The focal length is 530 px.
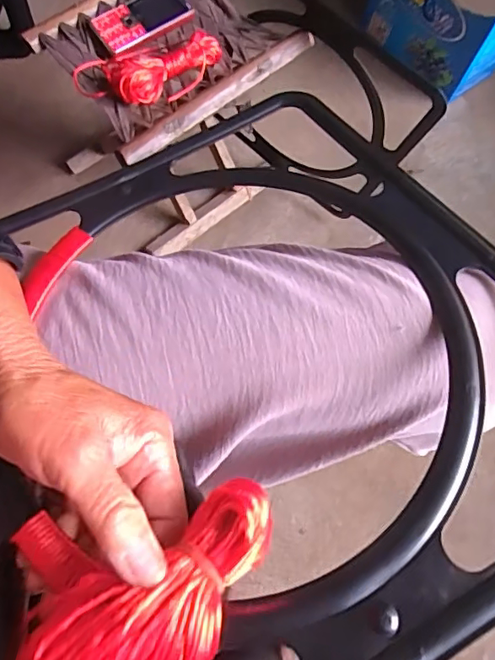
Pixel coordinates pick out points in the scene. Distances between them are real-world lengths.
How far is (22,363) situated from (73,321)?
2.82 inches

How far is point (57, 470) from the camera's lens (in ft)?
0.761

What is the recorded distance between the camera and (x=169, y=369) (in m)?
0.315

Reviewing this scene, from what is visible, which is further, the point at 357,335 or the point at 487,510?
the point at 487,510

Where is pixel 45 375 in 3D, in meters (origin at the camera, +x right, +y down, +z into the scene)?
(-0.097, 0.021, 0.253)

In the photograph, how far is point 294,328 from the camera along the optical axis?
0.993 feet

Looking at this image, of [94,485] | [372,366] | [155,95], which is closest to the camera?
[94,485]

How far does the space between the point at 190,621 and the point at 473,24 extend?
91.6 centimetres

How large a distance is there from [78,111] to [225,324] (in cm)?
80.6

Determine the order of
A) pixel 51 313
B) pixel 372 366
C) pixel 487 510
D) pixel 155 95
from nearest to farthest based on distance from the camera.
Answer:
pixel 372 366
pixel 51 313
pixel 155 95
pixel 487 510

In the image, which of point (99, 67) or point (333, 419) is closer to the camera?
point (333, 419)

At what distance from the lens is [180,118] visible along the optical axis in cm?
56.6

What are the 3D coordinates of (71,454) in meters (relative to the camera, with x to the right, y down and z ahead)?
(-0.076, 0.051, 0.232)

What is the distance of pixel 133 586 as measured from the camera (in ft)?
0.759

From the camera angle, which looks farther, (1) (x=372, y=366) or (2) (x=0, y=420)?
(1) (x=372, y=366)

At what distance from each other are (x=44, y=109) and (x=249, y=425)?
2.884 feet

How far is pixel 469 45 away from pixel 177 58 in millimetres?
540

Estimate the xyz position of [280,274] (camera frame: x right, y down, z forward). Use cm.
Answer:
(1.9, -3.5, 31.8)

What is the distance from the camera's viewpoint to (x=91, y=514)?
9.07 inches

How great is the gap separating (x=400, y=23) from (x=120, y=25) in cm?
60.1

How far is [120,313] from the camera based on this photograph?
1.044ft

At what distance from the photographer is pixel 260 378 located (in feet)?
1.004

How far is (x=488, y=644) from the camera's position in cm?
75.6
